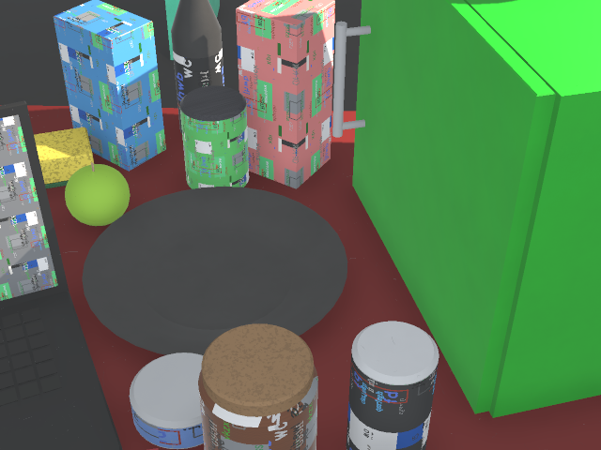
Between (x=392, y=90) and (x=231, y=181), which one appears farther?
(x=231, y=181)

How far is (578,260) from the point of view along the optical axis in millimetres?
675

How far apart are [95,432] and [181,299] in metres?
0.181

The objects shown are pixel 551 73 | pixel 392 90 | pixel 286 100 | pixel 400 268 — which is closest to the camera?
pixel 551 73

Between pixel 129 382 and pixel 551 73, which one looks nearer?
pixel 551 73

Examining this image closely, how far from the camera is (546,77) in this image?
1.951ft

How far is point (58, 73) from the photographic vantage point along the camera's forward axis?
2.864 metres

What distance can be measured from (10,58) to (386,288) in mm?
2379

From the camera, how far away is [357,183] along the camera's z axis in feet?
3.344

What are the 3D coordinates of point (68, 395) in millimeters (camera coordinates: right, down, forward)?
(-203, 149, 773)

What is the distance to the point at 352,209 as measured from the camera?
1.008 metres

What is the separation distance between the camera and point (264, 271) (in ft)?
3.007

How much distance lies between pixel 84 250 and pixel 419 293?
0.359 m

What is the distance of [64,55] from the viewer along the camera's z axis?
1032 mm

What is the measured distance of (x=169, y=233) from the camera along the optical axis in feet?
3.149

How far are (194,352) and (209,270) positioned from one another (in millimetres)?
134

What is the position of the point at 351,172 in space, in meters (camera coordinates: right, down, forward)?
(0.062, -0.064, 1.068)
